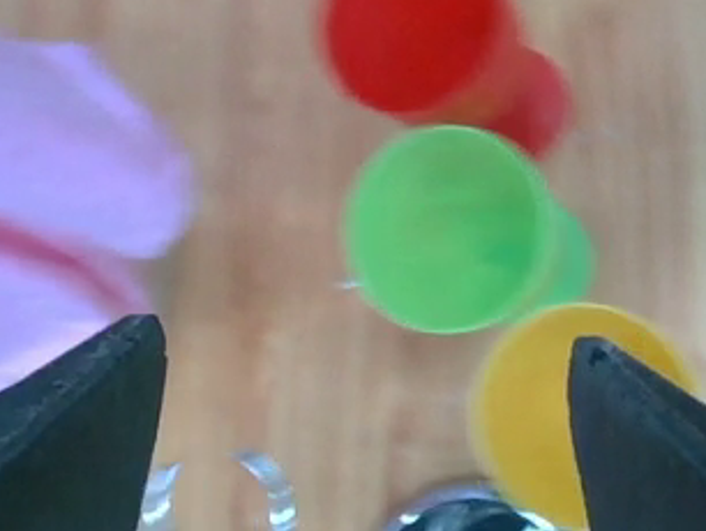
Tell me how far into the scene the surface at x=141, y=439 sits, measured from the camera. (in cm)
About 13.5 cm.
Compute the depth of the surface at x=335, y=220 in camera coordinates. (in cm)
About 55.5 cm.
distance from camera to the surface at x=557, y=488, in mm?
About 329 mm.
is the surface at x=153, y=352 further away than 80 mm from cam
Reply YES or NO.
YES.
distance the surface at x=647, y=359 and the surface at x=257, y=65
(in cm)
About 35.0 cm.
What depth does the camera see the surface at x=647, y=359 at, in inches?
About 12.8 in.
